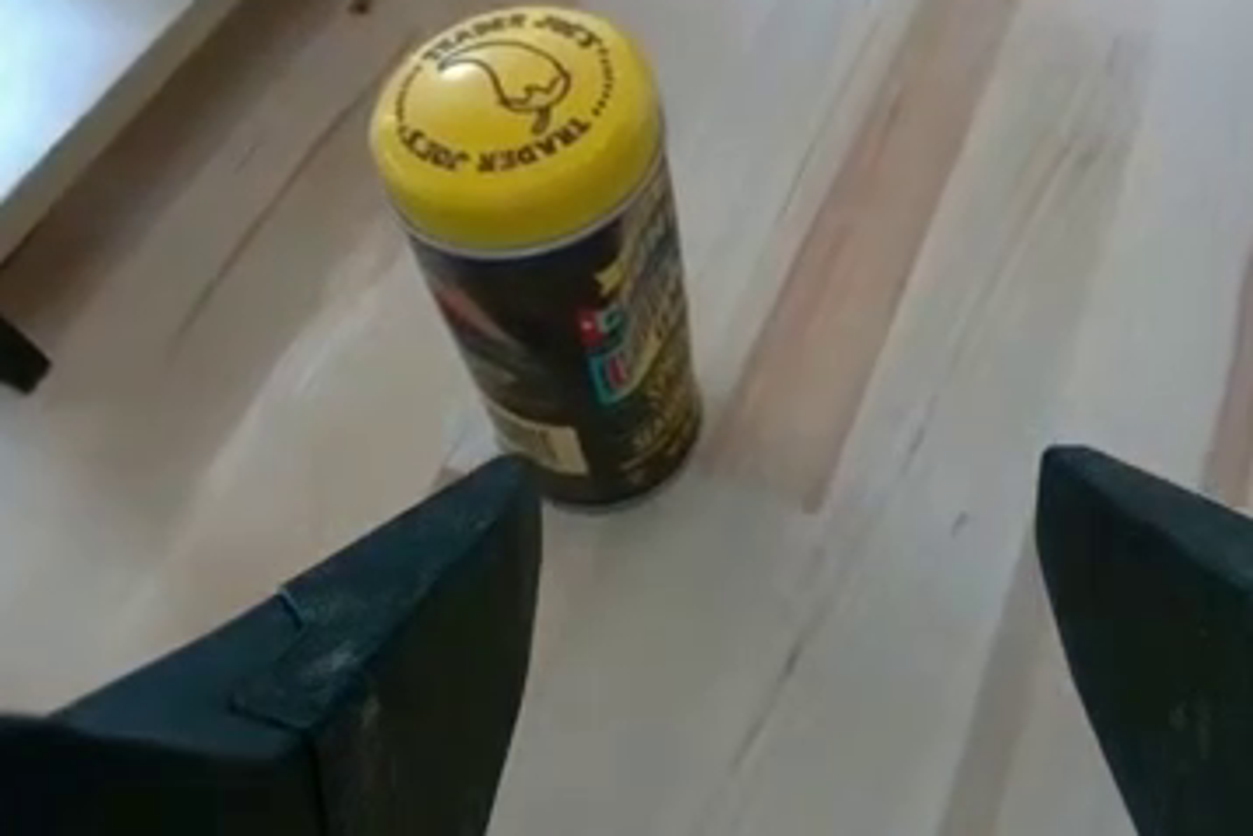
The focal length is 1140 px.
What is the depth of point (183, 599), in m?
0.259
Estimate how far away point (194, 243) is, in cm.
32.2
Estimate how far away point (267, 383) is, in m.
0.292
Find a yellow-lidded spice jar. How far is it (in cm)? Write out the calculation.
Position in the image: (519, 120)
Edges: (438, 307), (670, 207)
Apparent size = √((670 - 438)² + (307 - 207)²) = 253 px
Real size ≈ 4.4 cm
Depth = focal length × real size / apparent size = 1140 × 4.4 / 253 = 19.8 cm
